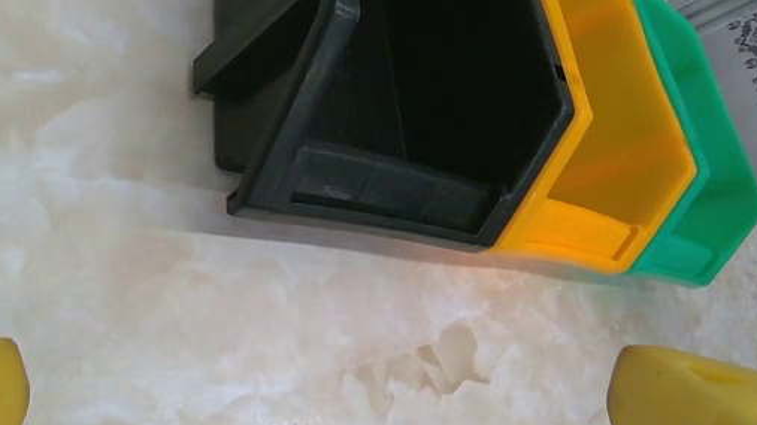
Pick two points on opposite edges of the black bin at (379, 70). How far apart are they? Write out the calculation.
Actual size ≈ 13.0 cm
Opposite edges: (216, 18), (547, 24)
Size in the image = √((547 - 216)² + (24 - 18)²) = 331 px
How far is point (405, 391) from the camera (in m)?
0.222
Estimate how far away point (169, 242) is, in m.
0.182
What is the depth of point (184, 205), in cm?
19.1
